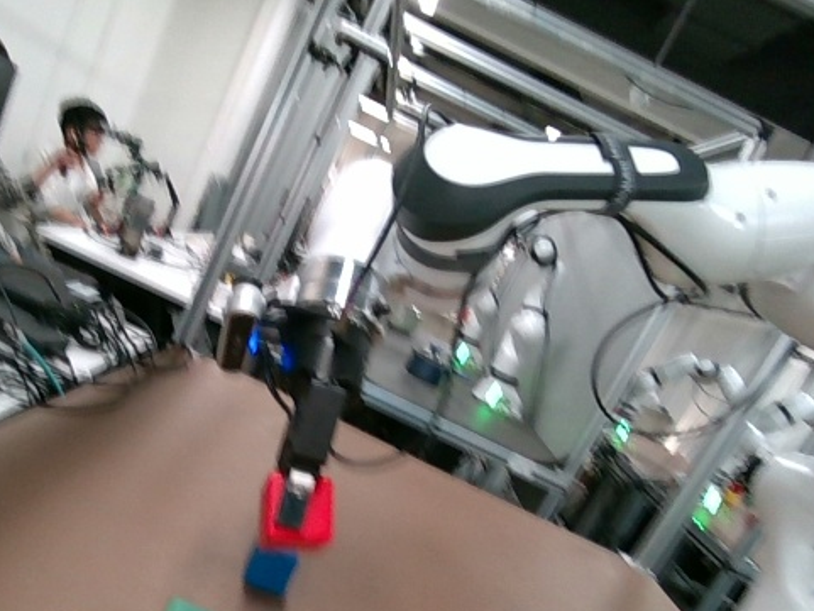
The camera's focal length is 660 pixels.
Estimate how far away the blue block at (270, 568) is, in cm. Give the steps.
Real span ≈ 4.8 cm
Edge pixels: (249, 562), (290, 575)
Apparent span = sqrt((290 - 249)^2 + (575 - 562)^2) = 43 px
Depth = focal length * real span / apparent span = 660 * 4.8 / 43 = 73.7 cm
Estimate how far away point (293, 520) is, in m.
0.59
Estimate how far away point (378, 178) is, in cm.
69.3
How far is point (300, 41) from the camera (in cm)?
135.1
